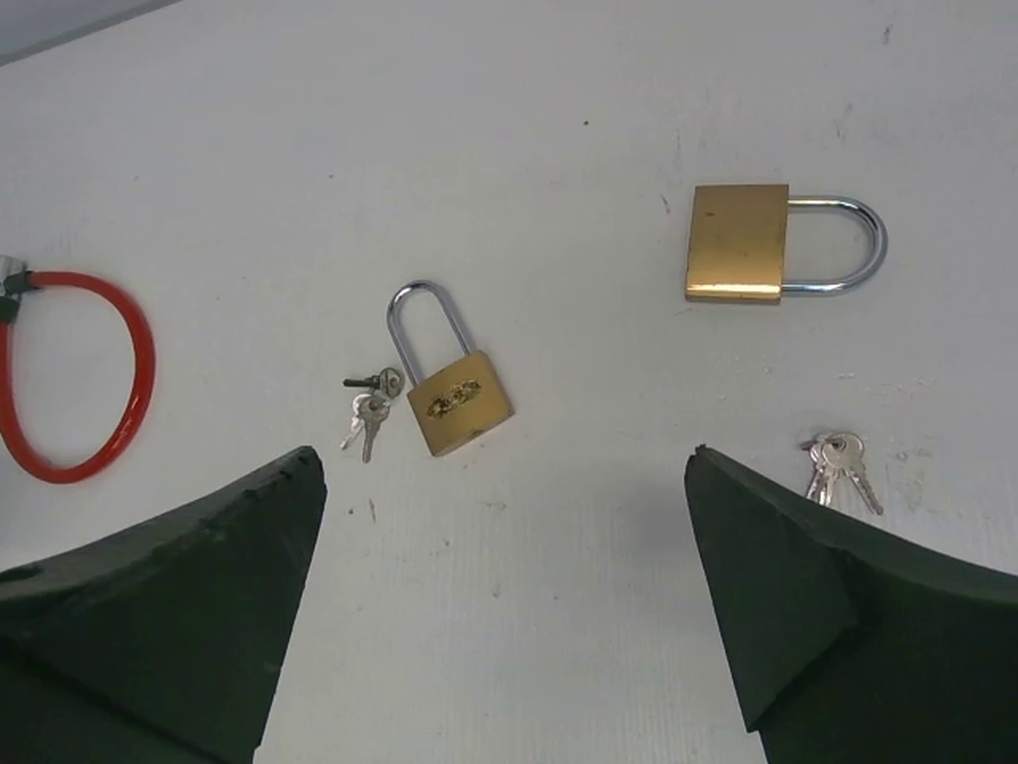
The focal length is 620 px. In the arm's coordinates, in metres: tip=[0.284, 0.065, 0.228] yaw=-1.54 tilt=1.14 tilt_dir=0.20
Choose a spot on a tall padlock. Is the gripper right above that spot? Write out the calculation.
Tall padlock: at (458, 401)
Going straight down, the gripper lands at: (640, 498)
Gap right in the picture ≈ -0.104 m
Gap up in the picture ≈ 0.057 m
Picture right, in the arm's axes = (cos(yaw), sin(yaw)) = (cos(-1.54), sin(-1.54)) = (0.031, -1.000)
Picture up, in the arm's axes = (-sin(yaw), cos(yaw)) = (1.000, 0.031)
Move = gap right · picture right + gap up · picture up = -0.104 · (0.031, -1.000) + 0.057 · (1.000, 0.031) = (0.054, 0.106) m
Target = tip + move = (0.284, 0.065) + (0.054, 0.106) = (0.338, 0.171) m
Length of the move = √(0.054² + 0.106²) = 0.119 m
Lined up (within 0.02 m)? 0.119 ≥ 0.02, so no
